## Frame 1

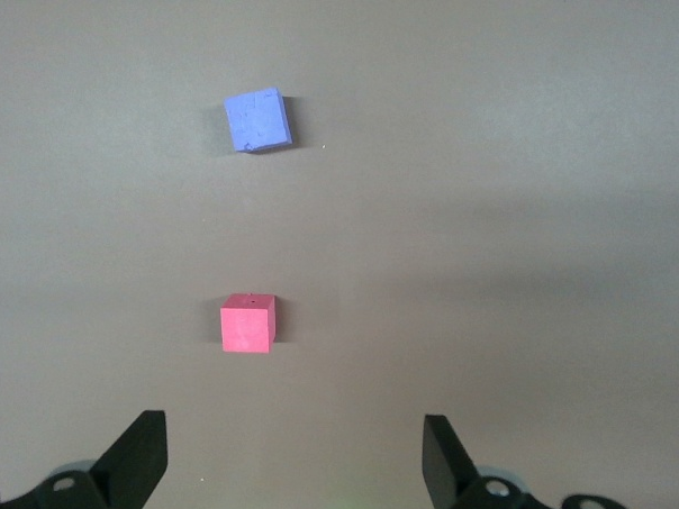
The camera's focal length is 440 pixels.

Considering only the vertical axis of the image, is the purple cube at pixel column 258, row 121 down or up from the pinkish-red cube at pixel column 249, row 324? up
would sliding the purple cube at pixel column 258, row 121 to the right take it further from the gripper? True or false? false
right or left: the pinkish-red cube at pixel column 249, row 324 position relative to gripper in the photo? left
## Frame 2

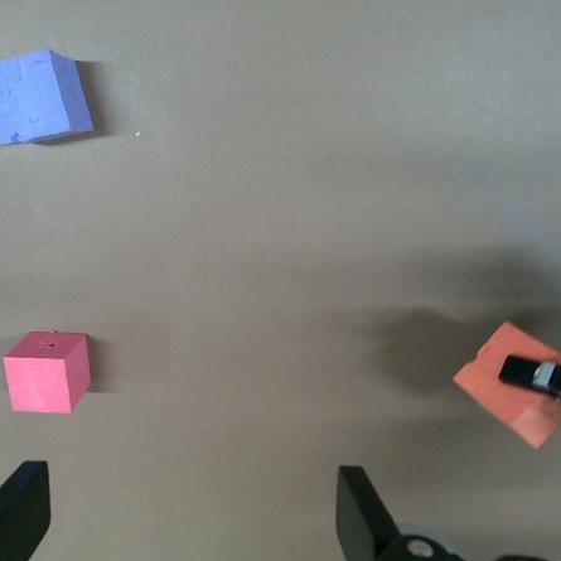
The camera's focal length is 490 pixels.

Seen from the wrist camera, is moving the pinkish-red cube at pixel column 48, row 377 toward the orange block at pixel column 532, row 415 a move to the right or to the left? right
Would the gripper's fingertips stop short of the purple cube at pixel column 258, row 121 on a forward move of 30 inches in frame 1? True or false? false
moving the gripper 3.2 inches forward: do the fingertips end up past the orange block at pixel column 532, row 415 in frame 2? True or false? false
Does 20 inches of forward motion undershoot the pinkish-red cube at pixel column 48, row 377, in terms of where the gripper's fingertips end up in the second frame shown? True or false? false
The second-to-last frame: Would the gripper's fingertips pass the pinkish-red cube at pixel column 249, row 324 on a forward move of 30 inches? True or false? true
